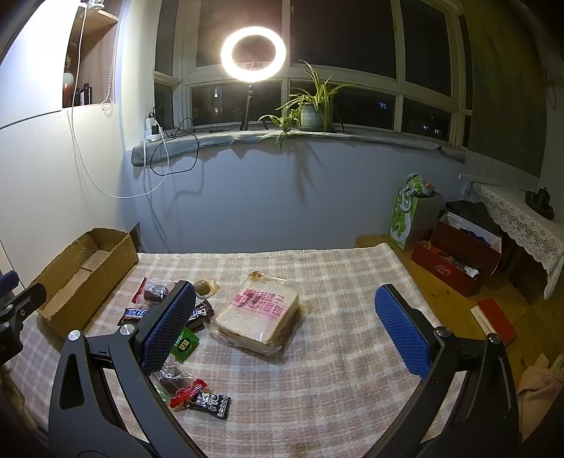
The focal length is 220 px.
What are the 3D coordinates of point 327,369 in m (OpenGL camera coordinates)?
(0.053, -0.175, -0.213)

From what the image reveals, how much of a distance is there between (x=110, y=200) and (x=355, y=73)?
5.410 feet

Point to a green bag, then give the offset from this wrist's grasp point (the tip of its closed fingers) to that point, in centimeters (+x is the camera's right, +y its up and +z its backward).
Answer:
(408, 218), offset (50.4, 5.5, -64.8)

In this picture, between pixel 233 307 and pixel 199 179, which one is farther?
pixel 199 179

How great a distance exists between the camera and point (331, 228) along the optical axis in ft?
2.95

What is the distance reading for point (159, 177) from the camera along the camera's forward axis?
0.73 metres

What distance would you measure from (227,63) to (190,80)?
2.254 feet

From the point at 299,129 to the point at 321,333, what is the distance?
2.184ft

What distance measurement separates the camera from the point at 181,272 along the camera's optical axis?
14.54 inches

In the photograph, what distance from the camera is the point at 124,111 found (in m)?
0.61

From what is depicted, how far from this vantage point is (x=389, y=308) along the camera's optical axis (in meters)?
0.09

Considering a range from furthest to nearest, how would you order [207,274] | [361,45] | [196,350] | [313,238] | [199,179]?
[361,45] > [313,238] > [199,179] > [207,274] > [196,350]

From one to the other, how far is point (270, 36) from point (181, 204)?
79.2cm

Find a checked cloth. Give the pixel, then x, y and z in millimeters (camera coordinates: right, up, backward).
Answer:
[318,369], at (41, -175, -214)

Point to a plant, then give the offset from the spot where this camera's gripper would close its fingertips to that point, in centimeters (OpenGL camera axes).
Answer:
(312,106), offset (9.8, 44.1, -54.6)

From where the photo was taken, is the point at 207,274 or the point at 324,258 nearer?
the point at 207,274

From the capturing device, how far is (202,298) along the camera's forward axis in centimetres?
31.8

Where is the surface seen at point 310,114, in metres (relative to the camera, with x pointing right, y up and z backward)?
(0.095, 0.378, -0.689)

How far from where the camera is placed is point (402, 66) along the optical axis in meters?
1.18

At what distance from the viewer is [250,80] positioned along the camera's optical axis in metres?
0.74
